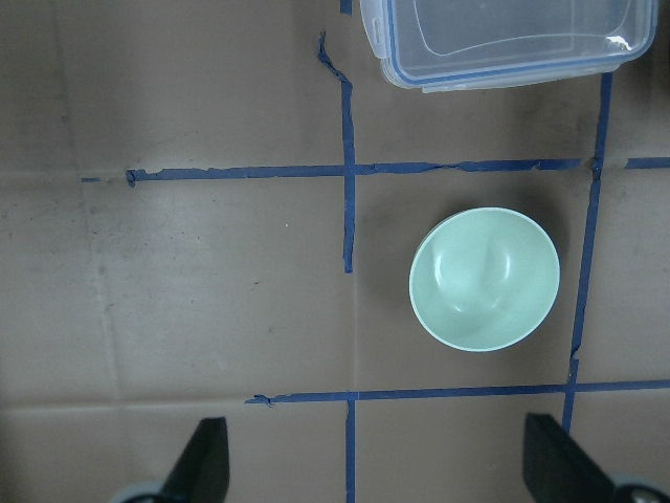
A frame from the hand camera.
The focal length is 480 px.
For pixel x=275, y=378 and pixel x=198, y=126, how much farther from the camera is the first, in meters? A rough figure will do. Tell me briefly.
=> The gap is 0.07 metres.
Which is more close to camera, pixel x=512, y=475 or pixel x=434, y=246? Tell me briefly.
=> Pixel x=434, y=246, by the look of it.
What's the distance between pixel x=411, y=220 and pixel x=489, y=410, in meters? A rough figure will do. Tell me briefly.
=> approx 0.23 metres
